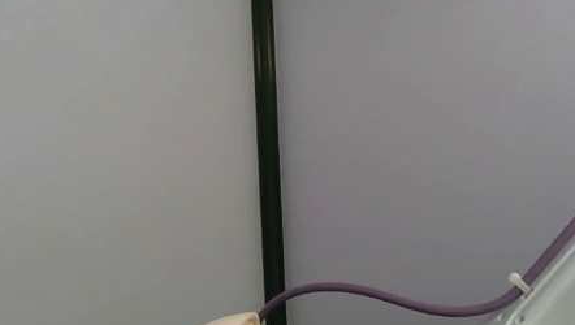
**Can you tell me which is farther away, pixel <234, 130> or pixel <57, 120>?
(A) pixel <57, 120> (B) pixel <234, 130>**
B

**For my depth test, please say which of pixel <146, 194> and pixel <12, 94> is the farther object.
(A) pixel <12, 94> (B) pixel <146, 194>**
B

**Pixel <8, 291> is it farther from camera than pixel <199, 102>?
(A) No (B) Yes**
A

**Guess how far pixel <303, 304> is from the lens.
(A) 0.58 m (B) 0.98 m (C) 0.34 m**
B

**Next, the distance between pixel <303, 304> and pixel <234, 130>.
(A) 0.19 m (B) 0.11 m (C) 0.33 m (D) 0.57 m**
C

